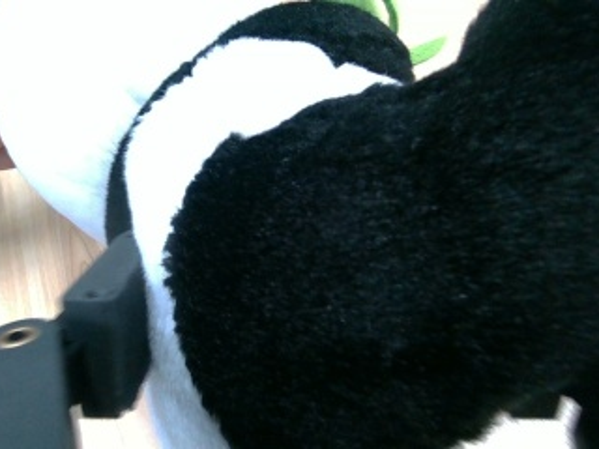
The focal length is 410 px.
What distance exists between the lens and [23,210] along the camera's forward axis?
366 millimetres

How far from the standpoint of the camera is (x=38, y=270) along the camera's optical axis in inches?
12.10

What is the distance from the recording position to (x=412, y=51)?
37.4 cm

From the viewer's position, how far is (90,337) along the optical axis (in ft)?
0.223

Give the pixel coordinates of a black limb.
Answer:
(435, 244)

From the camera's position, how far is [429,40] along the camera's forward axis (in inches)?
14.98

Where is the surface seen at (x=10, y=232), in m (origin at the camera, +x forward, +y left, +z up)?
(0.348, 0.262, -0.008)

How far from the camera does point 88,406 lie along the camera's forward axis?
0.072m

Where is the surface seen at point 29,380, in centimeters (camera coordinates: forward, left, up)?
(5.6, 3.9, -2.3)

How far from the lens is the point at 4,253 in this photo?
331 mm

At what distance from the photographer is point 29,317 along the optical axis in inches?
10.94
